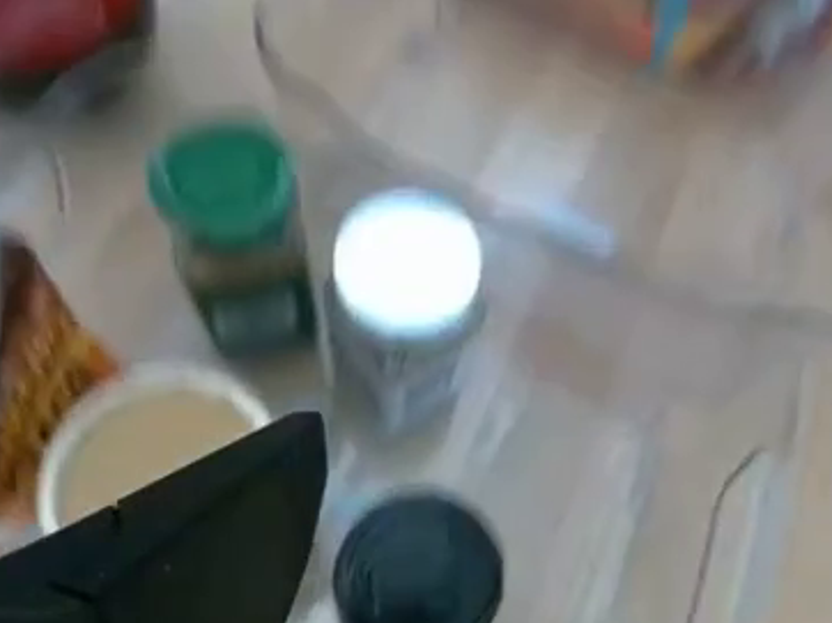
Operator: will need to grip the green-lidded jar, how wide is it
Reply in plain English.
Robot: 4.0 centimeters, roughly.
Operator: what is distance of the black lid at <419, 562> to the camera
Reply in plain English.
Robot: Roughly 19.3 centimeters from the viewpoint.
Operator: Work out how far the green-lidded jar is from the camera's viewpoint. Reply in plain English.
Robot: About 22.7 centimeters.
